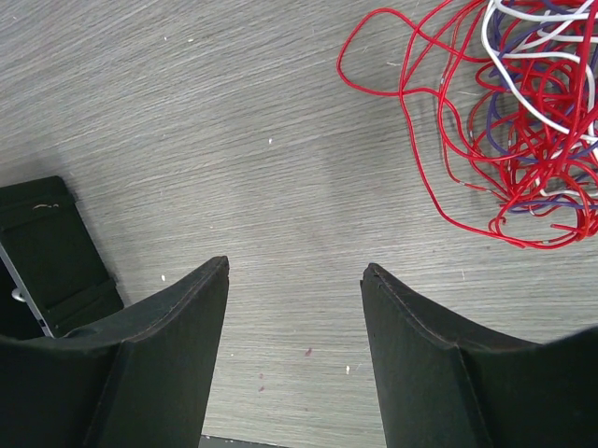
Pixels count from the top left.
Guess how far the spot at pixel (299, 239) is from the lens. 277 mm
For the spot at pixel (400, 63) and the spot at pixel (80, 264), which is farther from the camera? the spot at pixel (80, 264)
The spot at pixel (480, 159) — depth? 211 mm
The spot at pixel (59, 217) — depth? 331 mm
How far does the spot at pixel (484, 169) sit from the spot at pixel (59, 217)? 351 mm
Depth reading at the spot at pixel (484, 169)? 218 mm
Give me the direct distance from the spot at pixel (80, 264) to the spot at pixel (299, 239). 216 mm
Quick one: depth of the spot at pixel (265, 413)? 352 mm
